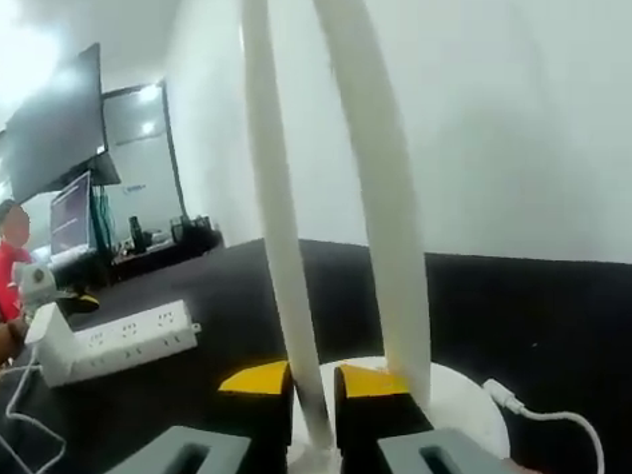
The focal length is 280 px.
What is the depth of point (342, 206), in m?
0.57
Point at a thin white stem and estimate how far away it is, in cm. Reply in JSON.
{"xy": [271, 182], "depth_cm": 8.2}
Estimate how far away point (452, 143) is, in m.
0.33
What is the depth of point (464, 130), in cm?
30.9
